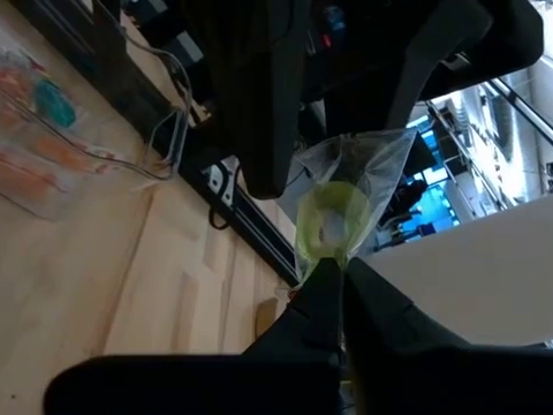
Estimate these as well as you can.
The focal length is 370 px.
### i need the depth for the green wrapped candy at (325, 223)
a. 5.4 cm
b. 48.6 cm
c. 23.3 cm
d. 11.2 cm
d. 11.2 cm

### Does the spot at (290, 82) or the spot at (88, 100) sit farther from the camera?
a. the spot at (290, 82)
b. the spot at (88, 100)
b. the spot at (88, 100)

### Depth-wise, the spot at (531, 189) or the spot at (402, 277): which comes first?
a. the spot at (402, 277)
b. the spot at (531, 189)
a. the spot at (402, 277)

